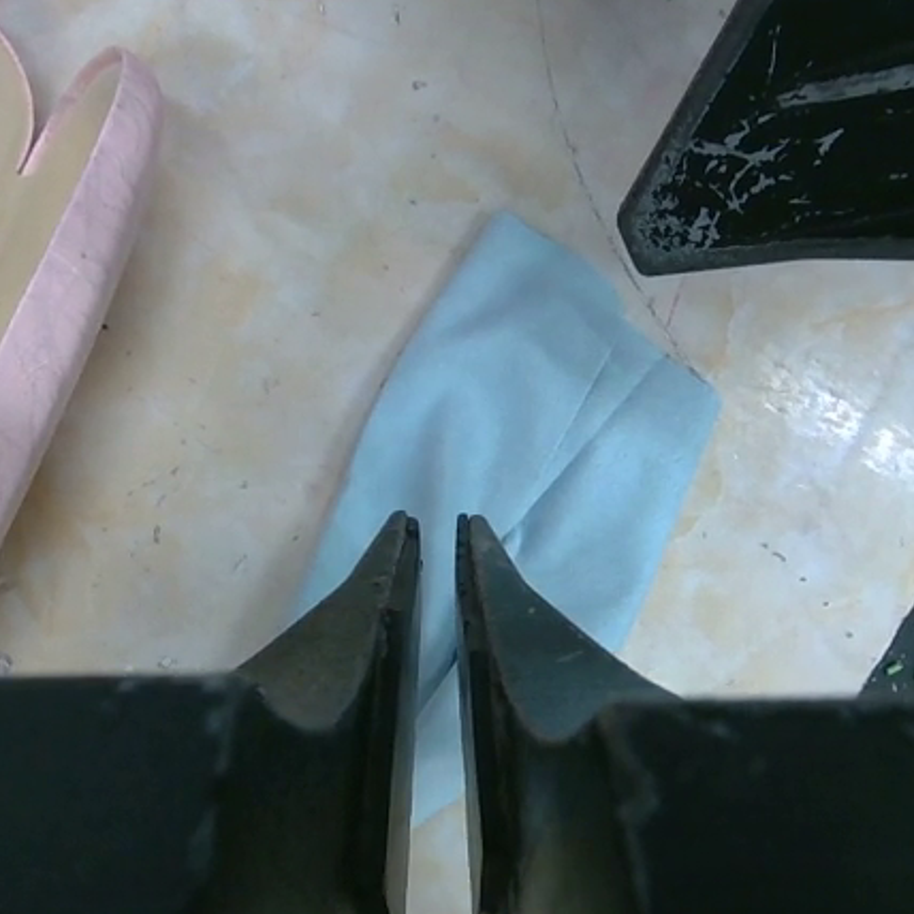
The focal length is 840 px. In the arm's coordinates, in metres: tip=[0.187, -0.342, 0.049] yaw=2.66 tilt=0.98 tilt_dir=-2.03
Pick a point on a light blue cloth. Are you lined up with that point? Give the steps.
Light blue cloth: pixel (530, 413)
Where the gripper would land if lowered straight down: (446, 534)
Error right in the picture ≈ 0.019 m
Error up in the picture ≈ 0.027 m
Picture right, in the arm's axes = (cos(yaw), sin(yaw)) = (cos(2.66), sin(2.66)) = (-0.886, 0.463)
Picture up, in the arm's axes = (-sin(yaw), cos(yaw)) = (-0.463, -0.886)
Move = error right × picture right + error up × picture up = 0.019 × (-0.886, 0.463) + 0.027 × (-0.463, -0.886) = (-0.029, -0.015) m
Goal = tip + move = (0.187, -0.342) + (-0.029, -0.015) = (0.158, -0.357) m
Distance to move = √((-0.029)² + (-0.015)²) = 0.033 m
Lined up (within 0.02 m)? 0.033 ≥ 0.02, so no
